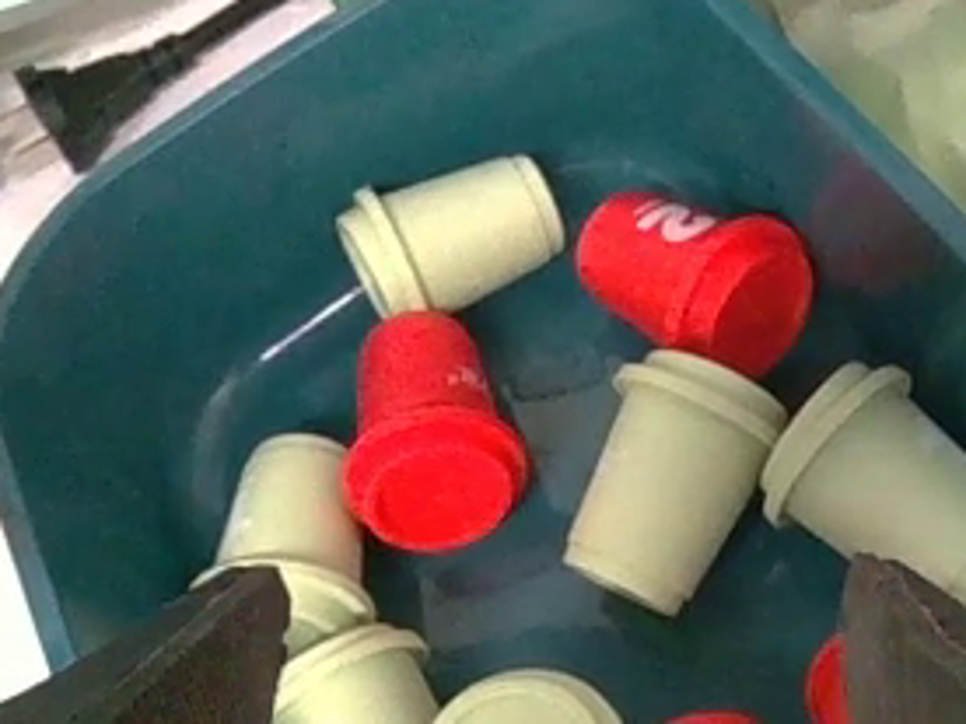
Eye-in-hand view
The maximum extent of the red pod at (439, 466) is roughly 4.8 cm.
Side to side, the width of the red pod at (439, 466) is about 3.3 cm.
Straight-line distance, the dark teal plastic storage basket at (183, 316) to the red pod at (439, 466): 7.8 cm.
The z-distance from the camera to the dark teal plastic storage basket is 30.8 cm.
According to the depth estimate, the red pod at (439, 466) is 27.1 cm from the camera.
